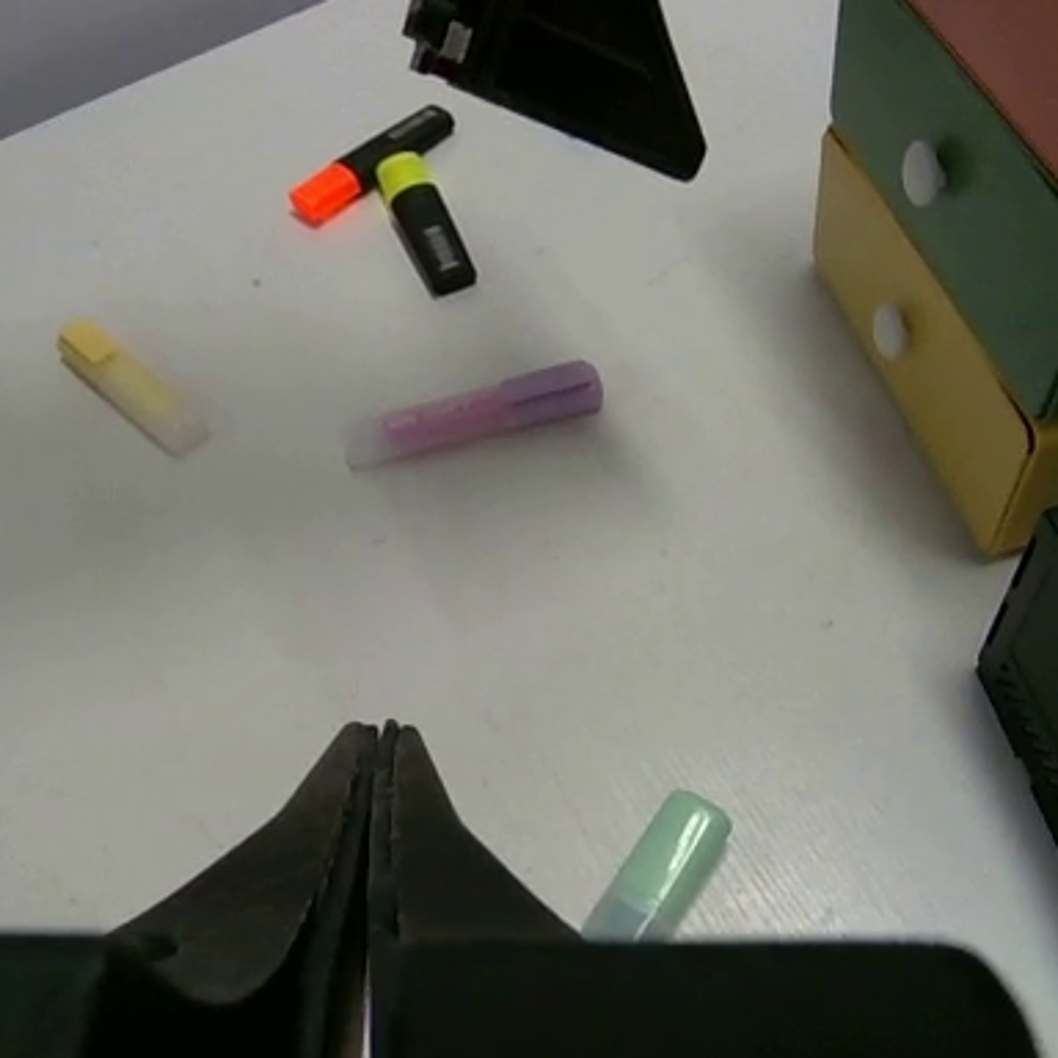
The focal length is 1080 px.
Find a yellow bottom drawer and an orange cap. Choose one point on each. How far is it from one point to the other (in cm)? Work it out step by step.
Yellow bottom drawer: pixel (1007, 469), depth ≈ 37.2 cm
Orange cap: pixel (320, 199), depth ≈ 59.4 cm
Offset in the image plane ≈ 31.7 cm
Depth offset = 59.4 - 37.2 = 22.2 cm
Straight-line distance = sqrt(offset in the image plane^2 + depth offset^2) = sqrt(31.7^2 + 22.2^2) = 38.7 cm
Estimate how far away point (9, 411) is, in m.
0.568
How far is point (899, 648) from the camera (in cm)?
40.0
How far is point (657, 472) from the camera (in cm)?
46.5
